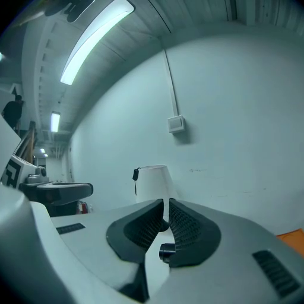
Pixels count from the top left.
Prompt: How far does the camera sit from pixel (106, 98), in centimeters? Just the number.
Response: 108.4

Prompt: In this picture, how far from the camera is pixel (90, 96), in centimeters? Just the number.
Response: 154.9

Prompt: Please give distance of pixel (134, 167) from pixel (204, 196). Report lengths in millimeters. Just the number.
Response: 521

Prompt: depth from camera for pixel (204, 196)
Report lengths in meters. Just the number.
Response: 0.409

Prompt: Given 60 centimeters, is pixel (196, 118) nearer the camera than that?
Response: yes

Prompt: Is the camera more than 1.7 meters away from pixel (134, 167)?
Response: no

